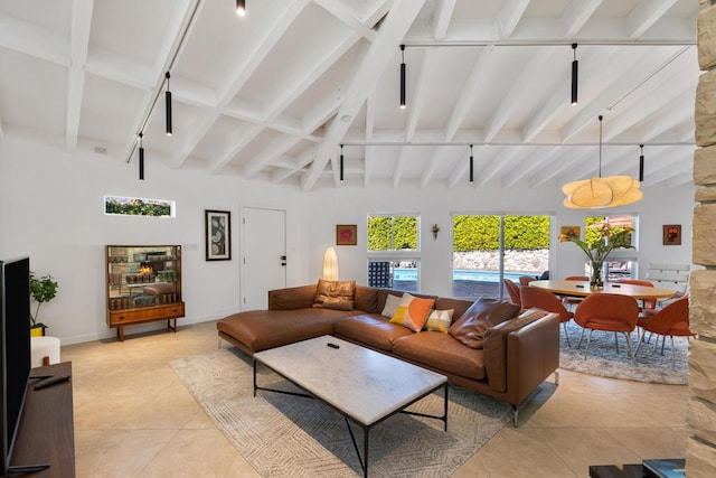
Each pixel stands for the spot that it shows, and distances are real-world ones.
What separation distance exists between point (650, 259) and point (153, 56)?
30.6ft

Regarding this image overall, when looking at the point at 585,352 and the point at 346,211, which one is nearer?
the point at 585,352

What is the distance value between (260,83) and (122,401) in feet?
10.8

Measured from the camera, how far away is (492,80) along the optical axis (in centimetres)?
357

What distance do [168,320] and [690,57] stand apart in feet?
23.6

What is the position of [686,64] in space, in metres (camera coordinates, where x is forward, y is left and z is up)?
(3.33, -3.48, 1.85)

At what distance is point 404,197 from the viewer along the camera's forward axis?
675 cm

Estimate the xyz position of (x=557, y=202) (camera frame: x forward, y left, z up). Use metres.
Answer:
(6.72, -4.27, 0.79)

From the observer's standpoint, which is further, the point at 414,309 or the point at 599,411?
the point at 414,309

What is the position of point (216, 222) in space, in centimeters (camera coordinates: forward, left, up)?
(540, 243, 29)

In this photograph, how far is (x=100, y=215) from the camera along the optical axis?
432 cm

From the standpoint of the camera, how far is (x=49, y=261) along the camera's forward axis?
13.0 feet

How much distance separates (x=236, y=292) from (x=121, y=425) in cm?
335

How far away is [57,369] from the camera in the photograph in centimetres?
194

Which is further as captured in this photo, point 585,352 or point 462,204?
point 462,204

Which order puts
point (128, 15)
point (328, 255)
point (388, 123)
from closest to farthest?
point (128, 15)
point (388, 123)
point (328, 255)

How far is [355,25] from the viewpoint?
252 cm

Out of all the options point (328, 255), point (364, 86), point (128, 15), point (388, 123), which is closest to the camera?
point (128, 15)

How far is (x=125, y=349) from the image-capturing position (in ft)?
12.9

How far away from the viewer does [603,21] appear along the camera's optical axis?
2.71 meters

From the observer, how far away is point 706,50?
2.60ft

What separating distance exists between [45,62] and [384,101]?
3.33 m

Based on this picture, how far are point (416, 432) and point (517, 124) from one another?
436 centimetres
